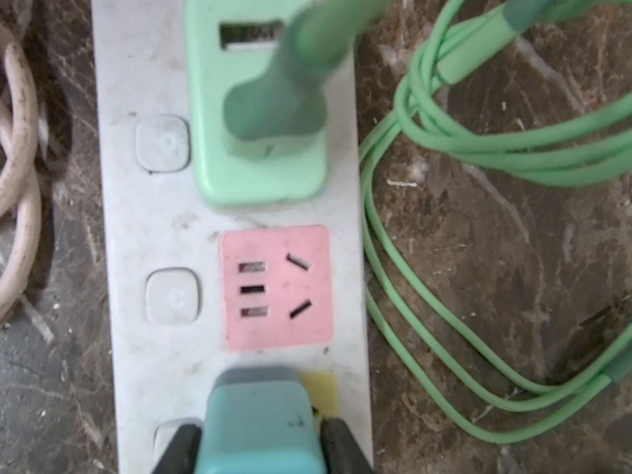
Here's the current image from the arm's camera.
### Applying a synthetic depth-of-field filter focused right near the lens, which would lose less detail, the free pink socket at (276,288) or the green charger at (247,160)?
the green charger

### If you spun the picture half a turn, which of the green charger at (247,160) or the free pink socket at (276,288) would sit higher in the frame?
the free pink socket

